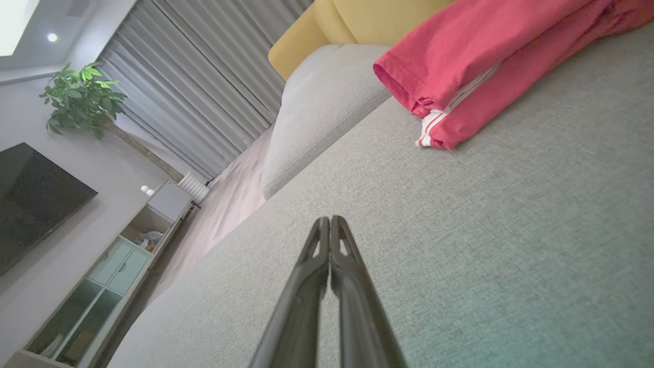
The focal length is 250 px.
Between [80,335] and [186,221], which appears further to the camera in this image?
[186,221]

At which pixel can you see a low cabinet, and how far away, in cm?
[117, 265], 190.9 cm

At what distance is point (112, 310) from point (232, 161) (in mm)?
2495

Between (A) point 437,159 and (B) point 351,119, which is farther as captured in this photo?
(B) point 351,119

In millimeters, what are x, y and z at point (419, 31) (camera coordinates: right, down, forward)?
(94, -177, 254)

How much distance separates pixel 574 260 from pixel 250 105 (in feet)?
12.538

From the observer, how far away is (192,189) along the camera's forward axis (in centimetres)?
319.5

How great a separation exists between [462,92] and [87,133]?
378.1cm

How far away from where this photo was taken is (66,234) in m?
1.999

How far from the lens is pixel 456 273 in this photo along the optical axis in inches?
5.74

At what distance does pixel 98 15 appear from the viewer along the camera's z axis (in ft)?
8.938

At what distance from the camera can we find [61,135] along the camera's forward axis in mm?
2427

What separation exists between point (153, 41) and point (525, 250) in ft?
13.592

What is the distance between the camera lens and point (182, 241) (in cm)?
255.3

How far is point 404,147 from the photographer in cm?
25.4

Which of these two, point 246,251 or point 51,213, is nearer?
point 246,251

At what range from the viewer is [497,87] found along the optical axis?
0.637 ft

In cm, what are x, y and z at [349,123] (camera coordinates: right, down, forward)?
(5.2, -19.1, 59.8)

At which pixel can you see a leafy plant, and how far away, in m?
[81,96], 2.444 m

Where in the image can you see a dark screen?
(31, 200)
